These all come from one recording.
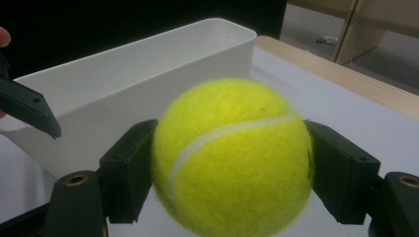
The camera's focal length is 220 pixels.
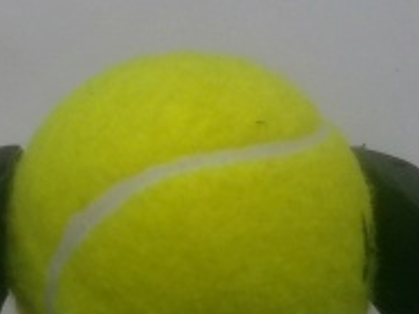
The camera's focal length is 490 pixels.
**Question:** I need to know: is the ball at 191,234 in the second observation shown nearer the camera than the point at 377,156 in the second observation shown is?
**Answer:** Yes

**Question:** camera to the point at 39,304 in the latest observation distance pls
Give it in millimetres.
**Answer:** Approx. 76 mm

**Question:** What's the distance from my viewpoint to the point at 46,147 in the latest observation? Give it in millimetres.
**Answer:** Approx. 81 mm

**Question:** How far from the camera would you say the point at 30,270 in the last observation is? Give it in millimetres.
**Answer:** Approx. 77 mm

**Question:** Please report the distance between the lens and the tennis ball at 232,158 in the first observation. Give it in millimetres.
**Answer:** Approx. 67 mm

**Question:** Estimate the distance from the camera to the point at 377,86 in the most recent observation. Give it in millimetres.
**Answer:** Approx. 275 mm

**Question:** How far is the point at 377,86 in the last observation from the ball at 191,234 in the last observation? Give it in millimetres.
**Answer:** Approx. 228 mm

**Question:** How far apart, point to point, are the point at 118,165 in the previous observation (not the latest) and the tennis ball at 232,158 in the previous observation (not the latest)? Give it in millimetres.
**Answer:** Approx. 34 mm

